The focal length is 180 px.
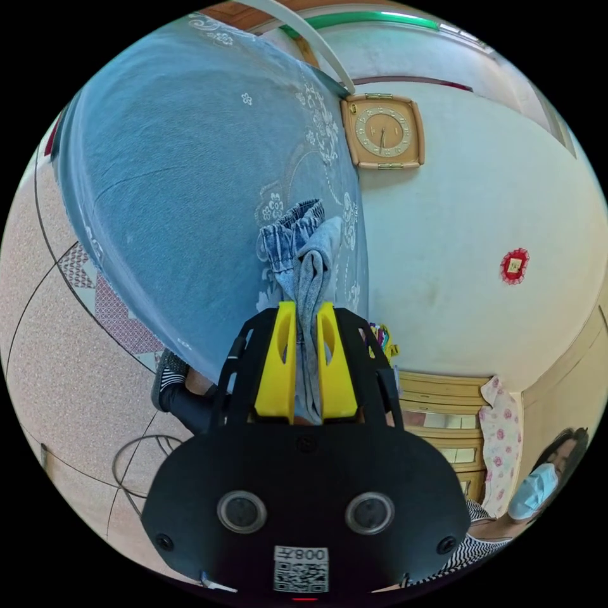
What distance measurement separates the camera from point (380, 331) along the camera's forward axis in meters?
1.51

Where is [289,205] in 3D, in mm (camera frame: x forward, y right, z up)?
(329, -36, 215)

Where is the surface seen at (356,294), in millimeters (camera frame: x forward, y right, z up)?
(1102, 320, 96)

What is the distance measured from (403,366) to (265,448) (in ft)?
8.82

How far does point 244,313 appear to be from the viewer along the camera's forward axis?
0.829 ft

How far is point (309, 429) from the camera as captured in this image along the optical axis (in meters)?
0.05

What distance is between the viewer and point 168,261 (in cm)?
14.7

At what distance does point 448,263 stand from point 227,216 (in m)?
1.53

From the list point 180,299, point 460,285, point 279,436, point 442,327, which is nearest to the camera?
point 279,436

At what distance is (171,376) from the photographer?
61.5cm

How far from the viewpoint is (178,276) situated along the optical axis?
161 millimetres

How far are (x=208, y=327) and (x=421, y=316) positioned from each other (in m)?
1.85

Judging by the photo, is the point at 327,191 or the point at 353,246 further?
the point at 353,246

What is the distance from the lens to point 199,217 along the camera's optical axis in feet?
0.54

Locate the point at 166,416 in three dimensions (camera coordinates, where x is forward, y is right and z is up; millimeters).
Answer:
(662, -747, -566)

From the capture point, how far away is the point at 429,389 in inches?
77.01

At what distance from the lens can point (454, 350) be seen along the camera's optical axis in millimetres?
1645

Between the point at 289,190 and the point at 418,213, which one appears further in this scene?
the point at 418,213

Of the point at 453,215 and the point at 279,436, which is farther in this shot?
the point at 453,215

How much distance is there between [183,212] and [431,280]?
163.2cm

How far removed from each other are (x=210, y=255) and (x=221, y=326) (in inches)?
3.67

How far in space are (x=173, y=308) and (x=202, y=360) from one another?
0.10 m

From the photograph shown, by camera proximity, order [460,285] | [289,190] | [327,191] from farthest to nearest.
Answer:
[460,285] → [327,191] → [289,190]
